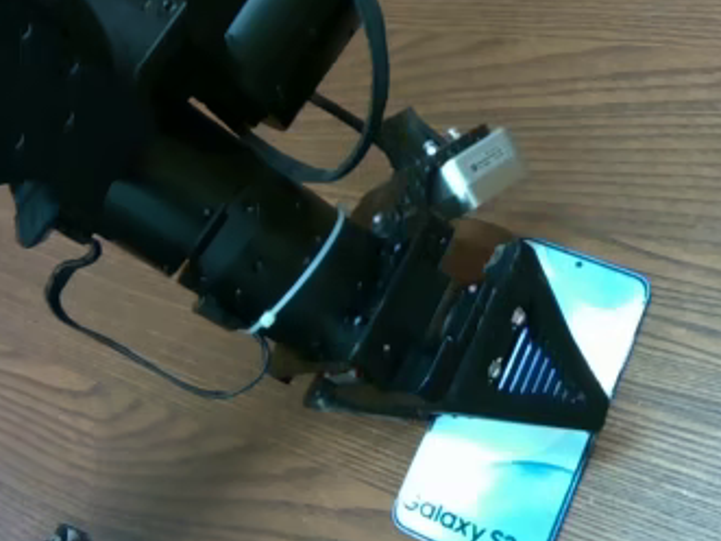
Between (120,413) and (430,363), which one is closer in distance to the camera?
(430,363)

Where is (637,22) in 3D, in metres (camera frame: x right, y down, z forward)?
(0.162, -0.146, 0.403)

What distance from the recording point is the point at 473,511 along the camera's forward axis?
32.8cm

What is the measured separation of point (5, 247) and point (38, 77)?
1.494 ft

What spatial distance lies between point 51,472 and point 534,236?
1.117 ft

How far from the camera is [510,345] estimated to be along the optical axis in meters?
0.247

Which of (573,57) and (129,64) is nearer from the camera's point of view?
(129,64)

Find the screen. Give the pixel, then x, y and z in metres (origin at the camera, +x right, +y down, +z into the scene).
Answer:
[510, 481], at (0.072, 0.100, 0.327)

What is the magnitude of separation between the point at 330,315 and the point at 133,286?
29.5 centimetres

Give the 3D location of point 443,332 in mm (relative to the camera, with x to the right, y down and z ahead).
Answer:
(29, 21, 241)

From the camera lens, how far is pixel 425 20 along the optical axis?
1.579 ft

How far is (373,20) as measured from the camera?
256 mm

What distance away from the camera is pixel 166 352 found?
472mm

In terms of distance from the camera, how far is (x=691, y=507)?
290 millimetres

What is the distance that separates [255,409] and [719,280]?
266 mm

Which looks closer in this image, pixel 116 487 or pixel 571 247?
pixel 571 247

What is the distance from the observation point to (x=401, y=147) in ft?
0.956

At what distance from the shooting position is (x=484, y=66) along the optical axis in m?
0.443
